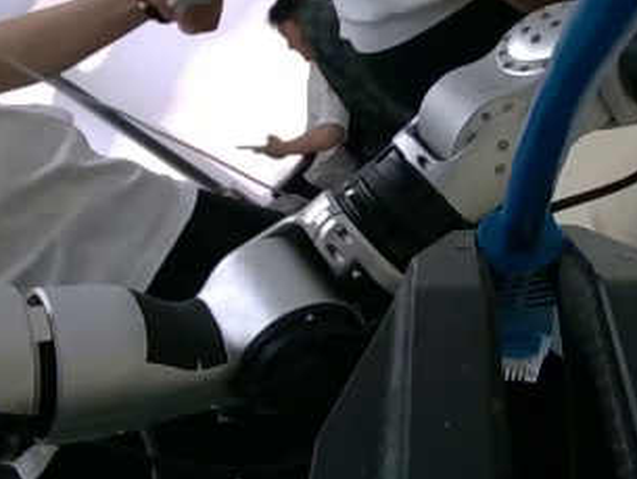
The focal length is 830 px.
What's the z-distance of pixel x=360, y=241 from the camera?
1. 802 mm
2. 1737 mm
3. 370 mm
3. 370 mm
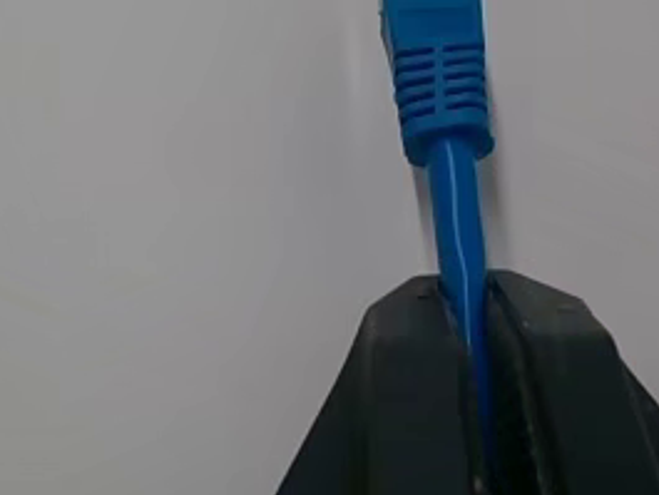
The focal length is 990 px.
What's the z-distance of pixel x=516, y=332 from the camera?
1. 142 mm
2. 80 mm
2. 80 mm
